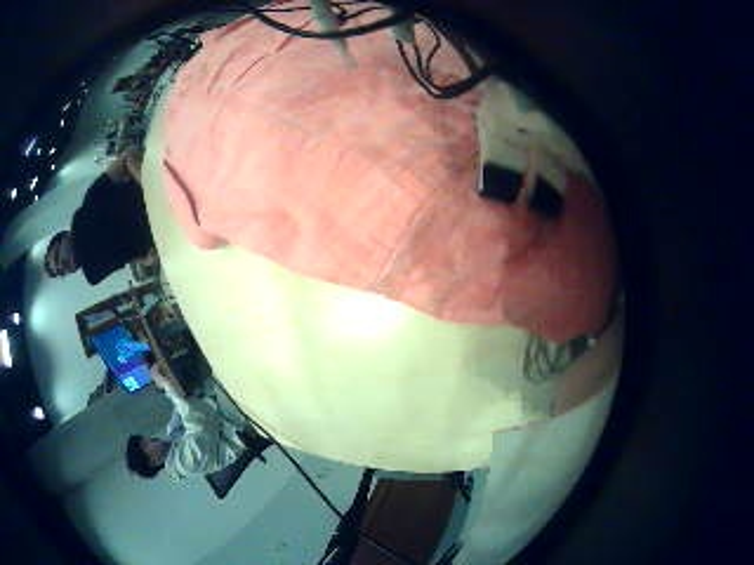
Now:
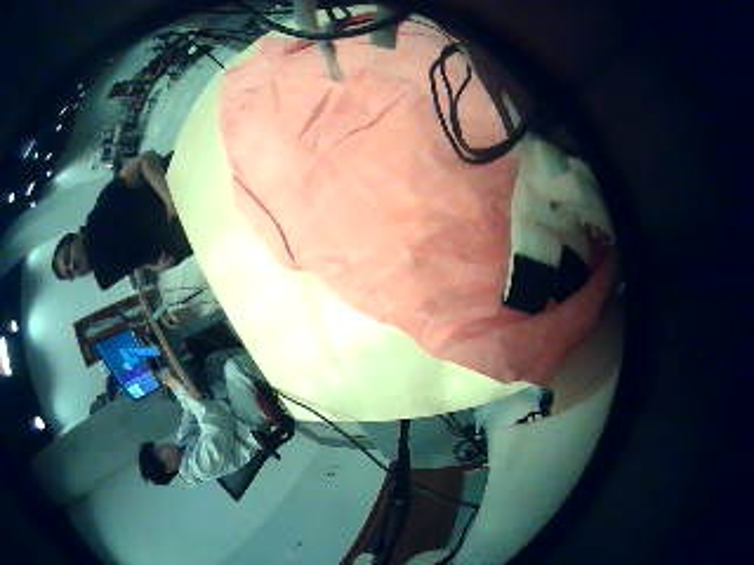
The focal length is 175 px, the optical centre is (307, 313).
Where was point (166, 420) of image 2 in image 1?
[157, 414]
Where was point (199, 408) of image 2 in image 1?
[183, 406]
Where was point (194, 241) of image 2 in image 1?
[155, 237]
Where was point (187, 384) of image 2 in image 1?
[174, 381]
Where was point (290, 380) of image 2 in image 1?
[245, 398]
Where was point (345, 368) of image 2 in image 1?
[290, 400]
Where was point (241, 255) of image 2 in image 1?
[182, 253]
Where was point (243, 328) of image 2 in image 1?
[197, 335]
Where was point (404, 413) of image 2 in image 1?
[366, 462]
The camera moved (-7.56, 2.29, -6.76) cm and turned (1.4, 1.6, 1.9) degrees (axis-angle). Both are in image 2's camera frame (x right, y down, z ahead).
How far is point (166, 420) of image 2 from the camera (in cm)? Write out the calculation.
Match in image 1: (157, 414)
Lens distortion: too large to triangulate
Estimated depth ≈ 141.5 cm
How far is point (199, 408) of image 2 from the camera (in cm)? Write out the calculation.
Match in image 1: (183, 406)
Lens distortion: too large to triangulate
Estimated depth ≈ 74.4 cm
